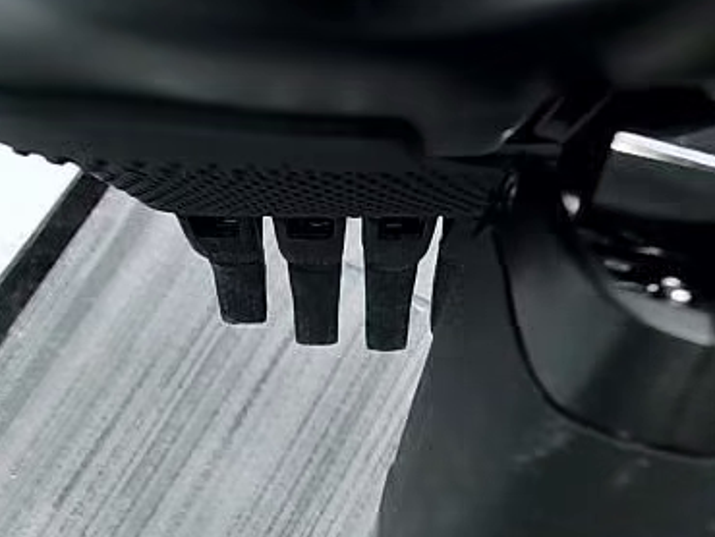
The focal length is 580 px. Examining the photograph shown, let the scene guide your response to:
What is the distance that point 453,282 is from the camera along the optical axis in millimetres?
69

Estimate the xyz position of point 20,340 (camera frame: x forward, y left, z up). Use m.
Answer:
(0.672, 0.386, -0.084)

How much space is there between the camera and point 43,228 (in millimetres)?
686

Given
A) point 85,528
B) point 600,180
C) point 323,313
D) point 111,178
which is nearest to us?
point 600,180

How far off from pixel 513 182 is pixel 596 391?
0.077 ft

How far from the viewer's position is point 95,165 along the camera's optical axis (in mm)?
72

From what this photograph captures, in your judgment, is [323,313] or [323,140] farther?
[323,313]

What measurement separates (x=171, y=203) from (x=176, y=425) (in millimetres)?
568

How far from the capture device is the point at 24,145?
0.212 feet

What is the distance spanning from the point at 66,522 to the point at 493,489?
657 mm

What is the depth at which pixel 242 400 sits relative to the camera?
0.603 meters

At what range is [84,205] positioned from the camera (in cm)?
71.5

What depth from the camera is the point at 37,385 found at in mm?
648

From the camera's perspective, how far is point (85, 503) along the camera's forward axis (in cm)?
59.0

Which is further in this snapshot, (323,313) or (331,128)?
(323,313)

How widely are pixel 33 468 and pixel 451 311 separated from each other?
0.683 meters

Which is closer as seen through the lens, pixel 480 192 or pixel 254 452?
pixel 480 192

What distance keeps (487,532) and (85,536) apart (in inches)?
25.20

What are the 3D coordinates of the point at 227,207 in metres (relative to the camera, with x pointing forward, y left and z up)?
(0.092, 0.020, 0.009)

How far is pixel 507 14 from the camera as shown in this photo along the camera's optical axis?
0.151 feet

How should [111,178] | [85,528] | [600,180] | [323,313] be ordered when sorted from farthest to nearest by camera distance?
[85,528] > [323,313] > [111,178] > [600,180]

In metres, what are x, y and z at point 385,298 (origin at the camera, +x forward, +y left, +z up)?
(0.169, -0.008, -0.009)

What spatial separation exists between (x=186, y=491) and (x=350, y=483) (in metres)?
0.169
